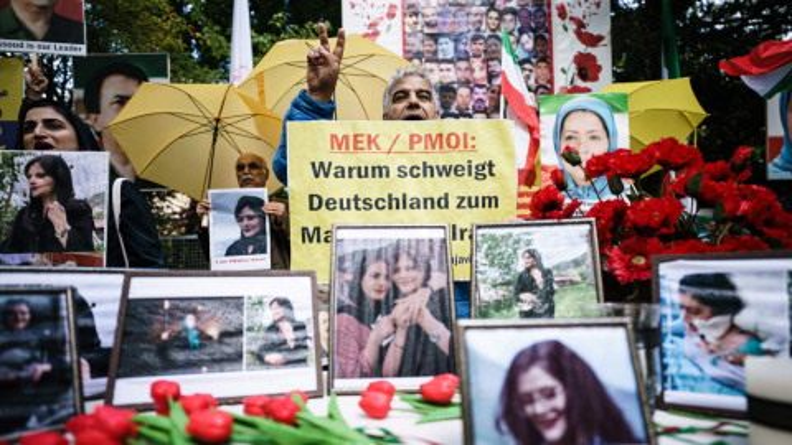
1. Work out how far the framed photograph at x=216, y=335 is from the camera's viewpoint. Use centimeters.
121.9 centimeters
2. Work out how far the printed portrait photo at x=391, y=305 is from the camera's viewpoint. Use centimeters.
129.7 centimeters
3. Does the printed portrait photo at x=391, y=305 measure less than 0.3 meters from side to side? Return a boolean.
True
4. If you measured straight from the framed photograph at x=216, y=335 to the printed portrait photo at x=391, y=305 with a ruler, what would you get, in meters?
0.331 meters
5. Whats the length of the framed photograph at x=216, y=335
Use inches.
14.5 inches
